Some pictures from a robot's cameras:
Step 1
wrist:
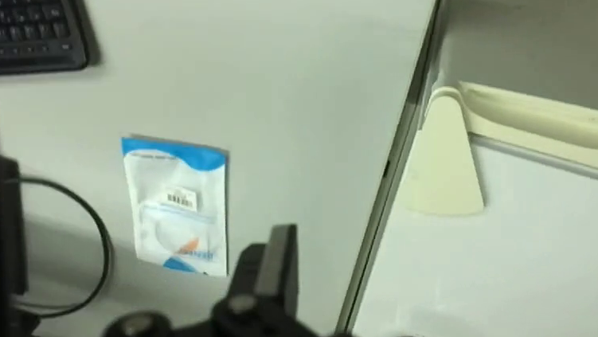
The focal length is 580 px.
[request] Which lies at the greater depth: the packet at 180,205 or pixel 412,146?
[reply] The packet at 180,205
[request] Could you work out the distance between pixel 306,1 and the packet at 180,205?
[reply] 26.4 cm
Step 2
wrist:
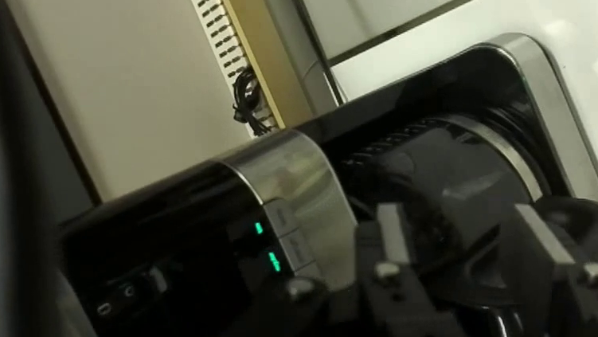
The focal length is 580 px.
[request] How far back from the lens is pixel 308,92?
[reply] 68.4 cm
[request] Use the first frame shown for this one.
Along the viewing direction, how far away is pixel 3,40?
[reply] 56.6 cm
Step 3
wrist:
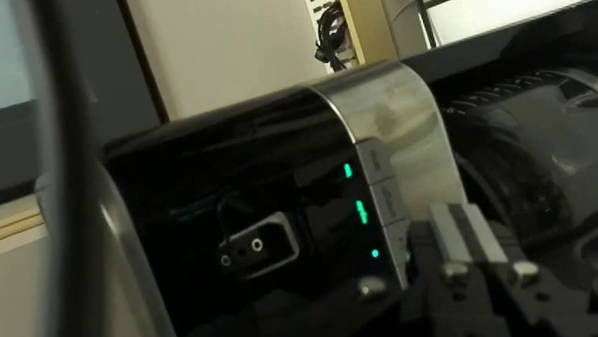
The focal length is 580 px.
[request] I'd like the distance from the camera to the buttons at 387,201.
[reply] 20.7 cm
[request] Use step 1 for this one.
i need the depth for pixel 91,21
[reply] 54.9 cm
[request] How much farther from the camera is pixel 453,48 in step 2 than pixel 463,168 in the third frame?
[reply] 18.7 cm
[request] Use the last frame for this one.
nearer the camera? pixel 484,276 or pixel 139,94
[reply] Pixel 484,276
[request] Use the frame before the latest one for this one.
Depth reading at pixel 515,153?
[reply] 36.6 cm
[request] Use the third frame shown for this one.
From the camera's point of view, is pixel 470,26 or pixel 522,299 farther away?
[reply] Pixel 470,26
